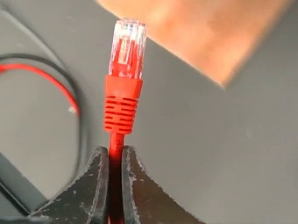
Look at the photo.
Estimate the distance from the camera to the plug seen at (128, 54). The camera is 5 inches from the plug seen at (128, 54).
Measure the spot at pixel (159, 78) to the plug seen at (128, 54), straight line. My estimate is 14 inches.
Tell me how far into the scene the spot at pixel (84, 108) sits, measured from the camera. Depth: 19 inches.
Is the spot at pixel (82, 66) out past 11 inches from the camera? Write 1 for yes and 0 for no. 1
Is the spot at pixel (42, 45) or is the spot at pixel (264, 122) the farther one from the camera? The spot at pixel (42, 45), by depth.
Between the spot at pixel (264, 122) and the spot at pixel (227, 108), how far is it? Approximately 2 inches.
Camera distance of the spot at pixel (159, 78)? Its depth is about 19 inches.
